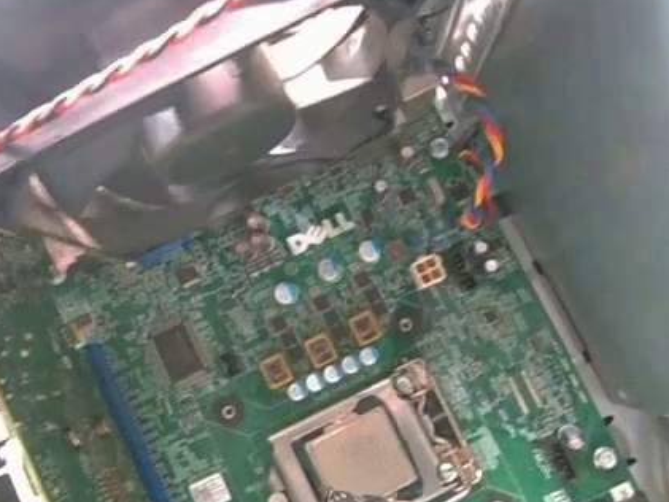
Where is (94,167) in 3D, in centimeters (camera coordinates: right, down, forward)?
(-5.5, -1.9, 14.3)

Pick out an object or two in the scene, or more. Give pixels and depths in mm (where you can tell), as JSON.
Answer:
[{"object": "fan", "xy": [194, 89]}, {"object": "green motherboard", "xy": [288, 340], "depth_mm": 241}]

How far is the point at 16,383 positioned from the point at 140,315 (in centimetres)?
6.9

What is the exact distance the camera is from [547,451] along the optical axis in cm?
23.3

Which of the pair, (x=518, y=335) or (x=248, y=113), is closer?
(x=248, y=113)

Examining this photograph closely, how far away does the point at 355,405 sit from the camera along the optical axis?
0.763ft

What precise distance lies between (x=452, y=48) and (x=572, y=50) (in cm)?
7.9

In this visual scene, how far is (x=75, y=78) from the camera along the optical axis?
0.375ft

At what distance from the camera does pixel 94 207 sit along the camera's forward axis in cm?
16.8

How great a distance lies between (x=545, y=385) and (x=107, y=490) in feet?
0.525

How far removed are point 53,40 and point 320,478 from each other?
0.575 ft

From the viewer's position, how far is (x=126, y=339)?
0.244m

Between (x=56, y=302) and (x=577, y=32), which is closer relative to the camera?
(x=577, y=32)

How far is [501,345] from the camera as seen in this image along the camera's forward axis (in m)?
0.240

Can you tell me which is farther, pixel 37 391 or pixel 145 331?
pixel 145 331

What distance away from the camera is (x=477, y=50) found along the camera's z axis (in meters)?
0.207

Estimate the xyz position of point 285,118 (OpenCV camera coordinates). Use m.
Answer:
(-0.012, -0.032, 0.152)

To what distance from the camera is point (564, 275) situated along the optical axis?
23.3 cm
